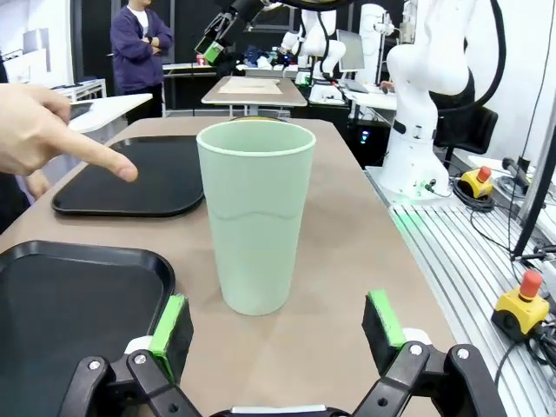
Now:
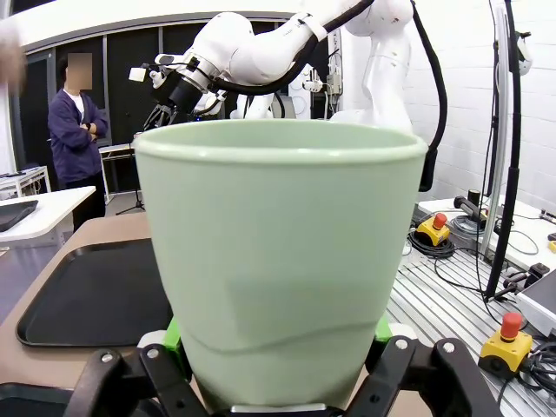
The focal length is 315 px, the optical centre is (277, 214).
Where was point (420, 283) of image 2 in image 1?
[454, 228]
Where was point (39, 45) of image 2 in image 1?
out of view
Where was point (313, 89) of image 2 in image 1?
[383, 31]
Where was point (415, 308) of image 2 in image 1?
[442, 249]
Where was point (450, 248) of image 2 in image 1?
[490, 204]
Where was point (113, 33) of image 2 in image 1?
out of view
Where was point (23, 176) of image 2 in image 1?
[79, 87]
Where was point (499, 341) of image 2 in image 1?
[516, 298]
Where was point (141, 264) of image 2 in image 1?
[184, 155]
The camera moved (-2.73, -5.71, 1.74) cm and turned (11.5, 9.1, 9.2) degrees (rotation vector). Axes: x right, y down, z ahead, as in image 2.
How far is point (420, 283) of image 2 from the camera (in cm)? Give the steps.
In image 1: (454, 228)
Lens distortion: too large to triangulate
Depth by eye ≈ 72.2 cm
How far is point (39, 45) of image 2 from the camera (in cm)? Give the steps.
In image 1: out of view, so can't triangulate
Depth by eye ≈ 324.1 cm
